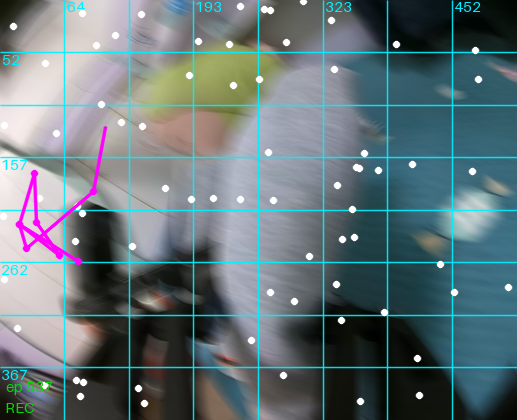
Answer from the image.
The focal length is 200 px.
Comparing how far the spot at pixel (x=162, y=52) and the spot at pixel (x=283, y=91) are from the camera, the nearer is the spot at pixel (x=283, y=91).
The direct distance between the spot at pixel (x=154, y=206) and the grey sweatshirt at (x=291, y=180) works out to 126 centimeters.
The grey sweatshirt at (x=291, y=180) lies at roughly 7 centimeters from the camera.
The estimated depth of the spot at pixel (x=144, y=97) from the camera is 106 centimeters.
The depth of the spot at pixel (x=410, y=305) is 19 centimeters.
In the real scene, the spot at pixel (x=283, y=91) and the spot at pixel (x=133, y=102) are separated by 143 centimeters, point to point.
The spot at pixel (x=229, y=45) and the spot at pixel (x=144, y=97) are 84 centimeters apart.
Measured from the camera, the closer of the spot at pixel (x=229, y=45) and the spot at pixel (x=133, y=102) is the spot at pixel (x=229, y=45).
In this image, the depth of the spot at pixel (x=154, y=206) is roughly 114 centimeters.
